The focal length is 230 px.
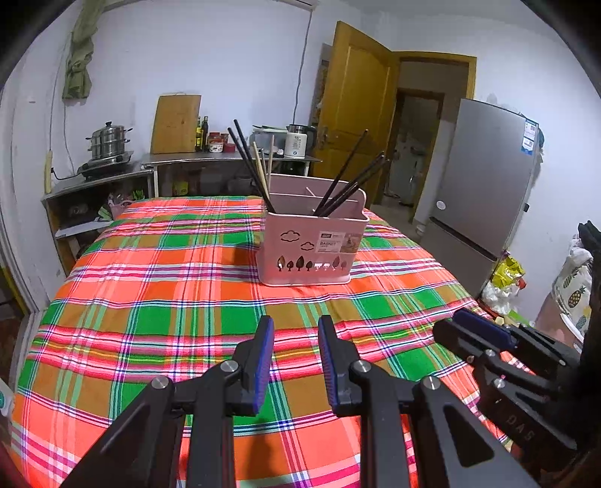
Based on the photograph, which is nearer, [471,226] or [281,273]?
[281,273]

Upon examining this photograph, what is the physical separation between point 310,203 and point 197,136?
1510 mm

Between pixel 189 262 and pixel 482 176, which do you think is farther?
pixel 482 176

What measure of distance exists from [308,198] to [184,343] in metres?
0.252

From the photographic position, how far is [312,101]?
1678 millimetres

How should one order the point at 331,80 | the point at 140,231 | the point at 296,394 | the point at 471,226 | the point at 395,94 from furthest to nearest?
1. the point at 395,94
2. the point at 331,80
3. the point at 471,226
4. the point at 140,231
5. the point at 296,394

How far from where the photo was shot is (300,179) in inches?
13.88

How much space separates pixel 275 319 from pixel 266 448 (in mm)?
157

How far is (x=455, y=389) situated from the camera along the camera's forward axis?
0.664 ft

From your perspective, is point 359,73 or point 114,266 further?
point 359,73

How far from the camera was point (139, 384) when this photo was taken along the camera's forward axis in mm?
164

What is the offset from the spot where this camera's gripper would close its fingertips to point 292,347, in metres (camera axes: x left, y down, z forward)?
(0.006, 0.061, 0.117)

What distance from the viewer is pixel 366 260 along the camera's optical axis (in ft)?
1.429

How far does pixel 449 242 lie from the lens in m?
1.091

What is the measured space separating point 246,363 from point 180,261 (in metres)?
0.306

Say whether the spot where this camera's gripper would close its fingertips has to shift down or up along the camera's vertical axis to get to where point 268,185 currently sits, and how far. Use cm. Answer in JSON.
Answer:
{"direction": "up", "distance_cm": 13.6}

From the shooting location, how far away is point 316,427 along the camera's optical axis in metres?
0.171

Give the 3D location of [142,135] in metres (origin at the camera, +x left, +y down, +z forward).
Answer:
(1.094, -0.896, 1.167)

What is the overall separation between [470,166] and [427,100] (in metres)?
2.708

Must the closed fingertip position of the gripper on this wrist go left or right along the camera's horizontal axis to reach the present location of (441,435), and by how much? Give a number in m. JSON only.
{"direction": "right", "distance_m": 0.041}

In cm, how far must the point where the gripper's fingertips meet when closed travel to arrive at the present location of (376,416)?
8.1

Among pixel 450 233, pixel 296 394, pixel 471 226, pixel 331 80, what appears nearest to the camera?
pixel 296 394

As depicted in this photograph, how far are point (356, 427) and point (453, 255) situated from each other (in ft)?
4.055

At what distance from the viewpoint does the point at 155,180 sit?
3.425 ft

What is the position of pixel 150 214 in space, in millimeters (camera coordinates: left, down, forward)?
(369, -120, 485)

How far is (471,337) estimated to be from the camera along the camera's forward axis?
110 mm

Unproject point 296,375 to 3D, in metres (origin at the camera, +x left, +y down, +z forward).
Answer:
(0.001, 0.116, 0.218)
